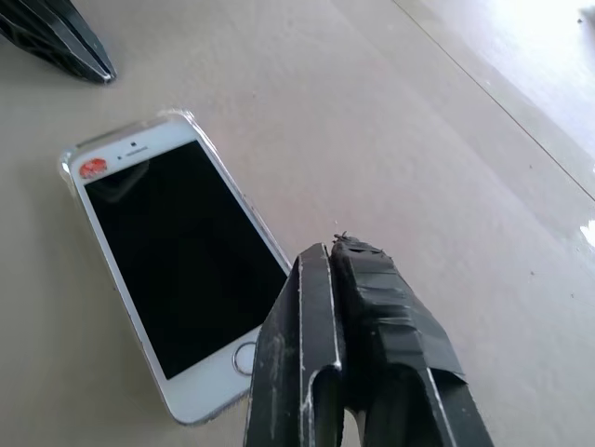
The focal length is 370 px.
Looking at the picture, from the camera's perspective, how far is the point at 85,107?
17.8 cm

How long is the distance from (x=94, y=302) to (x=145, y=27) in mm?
160

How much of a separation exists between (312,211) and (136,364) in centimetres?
9.3

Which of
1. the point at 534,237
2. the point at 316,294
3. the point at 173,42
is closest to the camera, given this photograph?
the point at 316,294

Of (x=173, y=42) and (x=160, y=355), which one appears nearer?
(x=160, y=355)

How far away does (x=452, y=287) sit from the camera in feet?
0.513

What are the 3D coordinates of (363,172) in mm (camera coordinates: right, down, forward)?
(34, -25, 180)

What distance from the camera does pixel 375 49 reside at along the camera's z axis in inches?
8.81

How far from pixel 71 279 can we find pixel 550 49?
1.017 feet

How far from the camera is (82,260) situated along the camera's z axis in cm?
14.5

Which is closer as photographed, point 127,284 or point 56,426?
point 56,426

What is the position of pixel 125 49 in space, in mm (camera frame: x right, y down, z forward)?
(-92, -95, 199)

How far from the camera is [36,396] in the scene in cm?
12.2

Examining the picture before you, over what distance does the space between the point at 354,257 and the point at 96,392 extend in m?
0.104

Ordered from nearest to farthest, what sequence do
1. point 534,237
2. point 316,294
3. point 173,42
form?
1. point 316,294
2. point 534,237
3. point 173,42

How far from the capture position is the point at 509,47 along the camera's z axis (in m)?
0.240

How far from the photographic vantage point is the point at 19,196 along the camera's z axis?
15.4cm

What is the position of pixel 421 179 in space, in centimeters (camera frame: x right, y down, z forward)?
(6.4, -2.2, 18.2)

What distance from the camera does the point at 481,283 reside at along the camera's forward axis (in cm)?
15.8

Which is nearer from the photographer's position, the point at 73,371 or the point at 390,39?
the point at 73,371

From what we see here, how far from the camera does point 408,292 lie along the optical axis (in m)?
0.070

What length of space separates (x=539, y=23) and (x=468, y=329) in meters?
0.236

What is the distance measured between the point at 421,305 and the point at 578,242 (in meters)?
0.155
